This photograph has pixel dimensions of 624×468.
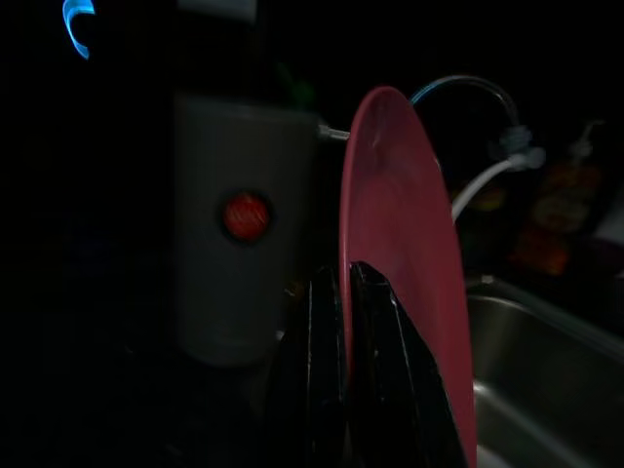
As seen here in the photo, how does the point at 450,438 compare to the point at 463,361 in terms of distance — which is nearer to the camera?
the point at 450,438

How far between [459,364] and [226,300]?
0.210 metres

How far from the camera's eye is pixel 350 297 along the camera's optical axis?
8.9 cm

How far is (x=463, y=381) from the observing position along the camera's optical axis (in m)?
0.227

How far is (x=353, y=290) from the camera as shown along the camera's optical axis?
0.090 metres

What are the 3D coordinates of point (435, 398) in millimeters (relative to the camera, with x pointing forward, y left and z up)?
(67, -20, -29)

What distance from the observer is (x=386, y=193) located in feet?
0.638

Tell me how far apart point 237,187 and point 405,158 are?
0.162 m

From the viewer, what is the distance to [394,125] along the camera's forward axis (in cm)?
18.7

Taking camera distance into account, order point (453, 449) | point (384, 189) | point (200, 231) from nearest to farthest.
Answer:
1. point (453, 449)
2. point (384, 189)
3. point (200, 231)

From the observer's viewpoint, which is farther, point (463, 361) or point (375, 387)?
point (463, 361)

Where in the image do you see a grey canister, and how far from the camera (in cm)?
(244, 225), 33.5 cm

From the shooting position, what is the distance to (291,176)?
0.344m

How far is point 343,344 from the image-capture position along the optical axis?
0.076 meters

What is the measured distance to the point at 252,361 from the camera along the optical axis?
40.3cm

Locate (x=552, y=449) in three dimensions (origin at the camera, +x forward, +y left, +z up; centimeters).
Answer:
(52.1, -31.4, -29.3)

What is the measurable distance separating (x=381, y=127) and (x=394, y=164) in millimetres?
31

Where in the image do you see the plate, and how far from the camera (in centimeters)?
[400,262], 20.3 centimeters

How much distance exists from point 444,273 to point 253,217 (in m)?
0.165
